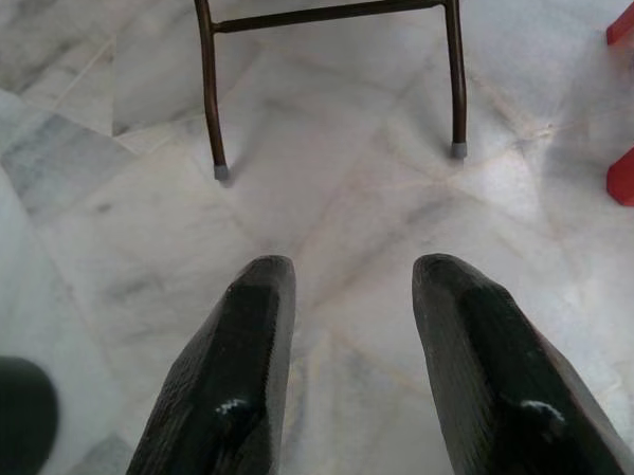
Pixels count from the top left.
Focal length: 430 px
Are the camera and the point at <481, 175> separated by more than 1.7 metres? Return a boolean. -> false
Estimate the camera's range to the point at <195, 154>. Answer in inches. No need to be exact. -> The point at <195, 154> sits about 32 inches away.
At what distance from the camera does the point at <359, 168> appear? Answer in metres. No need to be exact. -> I'd say 0.74 metres.
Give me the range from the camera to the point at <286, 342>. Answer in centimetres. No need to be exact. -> The camera is 8 centimetres from the point at <286, 342>.
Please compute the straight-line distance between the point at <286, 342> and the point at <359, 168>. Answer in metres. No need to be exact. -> 0.67 metres or so.
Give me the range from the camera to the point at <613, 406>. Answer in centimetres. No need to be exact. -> Maybe 57 centimetres.
